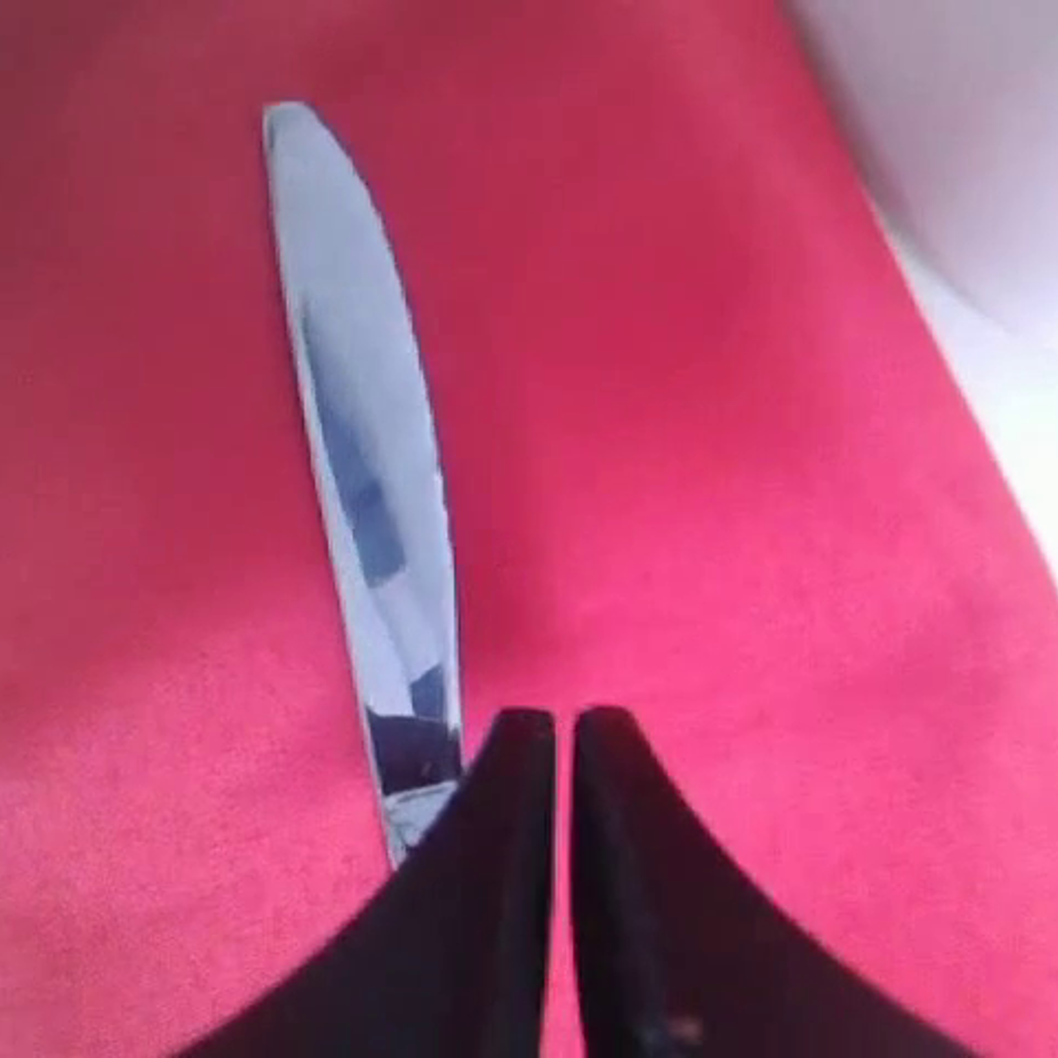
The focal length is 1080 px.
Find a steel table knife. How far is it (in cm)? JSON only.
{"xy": [369, 463], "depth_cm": 14.3}
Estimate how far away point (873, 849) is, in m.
0.141
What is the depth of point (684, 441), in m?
0.147
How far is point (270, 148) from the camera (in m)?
0.151
